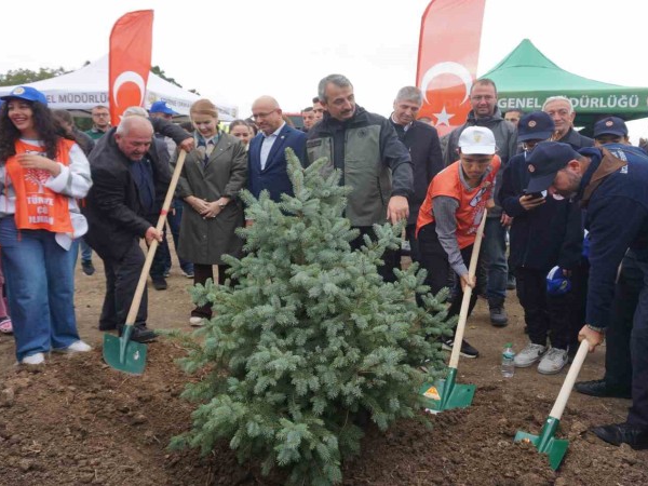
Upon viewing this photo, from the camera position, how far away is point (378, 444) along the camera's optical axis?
9.22 feet

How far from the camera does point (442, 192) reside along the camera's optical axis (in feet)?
13.8

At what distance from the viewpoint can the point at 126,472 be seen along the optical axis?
268cm

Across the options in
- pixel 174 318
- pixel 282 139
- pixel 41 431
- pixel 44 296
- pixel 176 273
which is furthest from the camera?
pixel 176 273

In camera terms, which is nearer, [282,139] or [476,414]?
[476,414]

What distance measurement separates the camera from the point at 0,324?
17.5ft

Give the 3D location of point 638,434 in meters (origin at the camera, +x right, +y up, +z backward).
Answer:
(1.77, -1.08, -3.09)

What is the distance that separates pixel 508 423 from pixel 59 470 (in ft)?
7.80

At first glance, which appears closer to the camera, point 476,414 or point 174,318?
point 476,414

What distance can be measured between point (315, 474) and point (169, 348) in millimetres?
2529

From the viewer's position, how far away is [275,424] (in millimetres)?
2295

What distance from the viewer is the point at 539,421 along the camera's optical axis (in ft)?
10.7

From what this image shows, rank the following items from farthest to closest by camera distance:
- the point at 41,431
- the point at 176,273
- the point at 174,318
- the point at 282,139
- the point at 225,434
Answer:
the point at 176,273, the point at 174,318, the point at 282,139, the point at 41,431, the point at 225,434

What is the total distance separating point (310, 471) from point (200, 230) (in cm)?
324

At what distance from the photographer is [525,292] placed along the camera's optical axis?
4.57 meters

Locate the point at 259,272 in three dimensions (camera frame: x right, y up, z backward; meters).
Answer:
(-0.30, -0.14, -2.59)

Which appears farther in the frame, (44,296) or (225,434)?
(44,296)

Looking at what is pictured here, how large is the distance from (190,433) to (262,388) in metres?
0.57

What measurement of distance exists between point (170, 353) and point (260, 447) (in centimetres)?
218

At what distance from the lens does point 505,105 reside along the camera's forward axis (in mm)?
10450

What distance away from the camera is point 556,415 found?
2980mm

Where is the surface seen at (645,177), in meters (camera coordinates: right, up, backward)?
(1.77, 0.36, -3.04)

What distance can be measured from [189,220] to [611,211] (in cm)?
363
